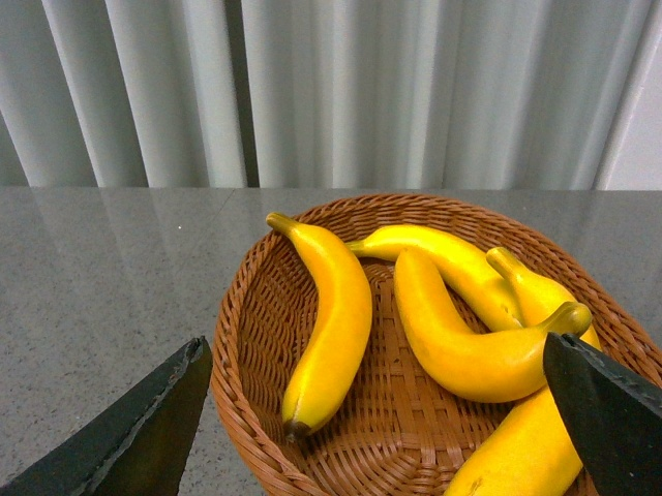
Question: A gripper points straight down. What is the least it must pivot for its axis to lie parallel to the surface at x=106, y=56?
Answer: 1 deg

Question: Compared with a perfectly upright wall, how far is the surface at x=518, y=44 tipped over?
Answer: 1 deg

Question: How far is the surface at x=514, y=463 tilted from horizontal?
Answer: 10 deg

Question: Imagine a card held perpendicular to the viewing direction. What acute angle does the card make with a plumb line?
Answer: 30 deg

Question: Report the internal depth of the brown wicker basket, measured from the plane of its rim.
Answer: 59 millimetres

